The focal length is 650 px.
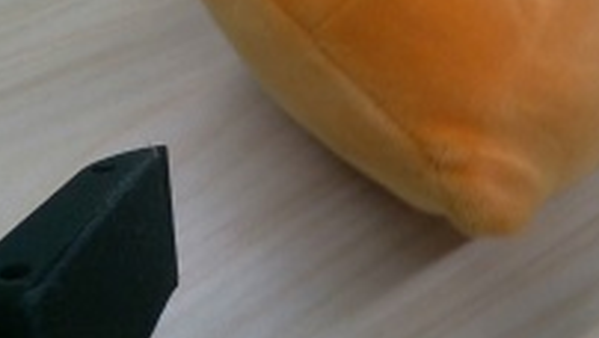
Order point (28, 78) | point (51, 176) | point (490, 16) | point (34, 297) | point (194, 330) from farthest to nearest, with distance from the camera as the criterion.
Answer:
point (28, 78)
point (51, 176)
point (194, 330)
point (490, 16)
point (34, 297)

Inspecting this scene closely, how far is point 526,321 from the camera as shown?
16.4 centimetres

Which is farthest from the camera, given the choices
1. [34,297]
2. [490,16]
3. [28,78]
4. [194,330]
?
[28,78]

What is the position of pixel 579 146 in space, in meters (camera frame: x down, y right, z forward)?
(-0.004, 0.056, 0.122)

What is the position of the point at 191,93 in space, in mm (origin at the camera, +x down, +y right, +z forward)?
(-24, -34, 211)

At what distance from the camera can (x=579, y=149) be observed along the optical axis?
123mm

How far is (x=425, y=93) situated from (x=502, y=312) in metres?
0.08

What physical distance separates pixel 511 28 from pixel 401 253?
84 millimetres

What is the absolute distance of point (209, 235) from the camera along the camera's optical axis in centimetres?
18.2

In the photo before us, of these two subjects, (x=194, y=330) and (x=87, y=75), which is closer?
(x=194, y=330)

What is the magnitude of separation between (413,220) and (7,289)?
0.13m

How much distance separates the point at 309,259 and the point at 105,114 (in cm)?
8.1

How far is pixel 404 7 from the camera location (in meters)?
0.11

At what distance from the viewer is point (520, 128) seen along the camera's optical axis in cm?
11.6

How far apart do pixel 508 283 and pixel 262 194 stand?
0.07 metres

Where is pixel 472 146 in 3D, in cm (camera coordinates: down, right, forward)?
(-0.4, 3.2, 11.6)

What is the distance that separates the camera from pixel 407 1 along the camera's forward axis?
0.11 m

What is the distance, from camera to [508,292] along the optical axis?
0.554ft

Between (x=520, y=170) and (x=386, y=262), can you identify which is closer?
(x=520, y=170)

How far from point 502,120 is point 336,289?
0.07 m

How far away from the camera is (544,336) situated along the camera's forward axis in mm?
162

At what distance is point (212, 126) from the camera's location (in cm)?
20.4

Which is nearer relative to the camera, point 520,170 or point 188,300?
point 520,170
